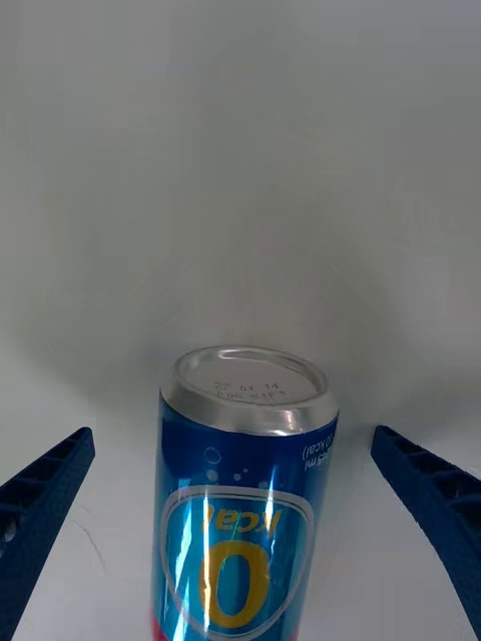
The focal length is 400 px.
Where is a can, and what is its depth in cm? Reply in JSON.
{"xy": [247, 501], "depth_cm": 9.6}
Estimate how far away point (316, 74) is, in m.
0.116
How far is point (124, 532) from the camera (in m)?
0.172
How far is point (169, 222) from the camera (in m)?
0.136
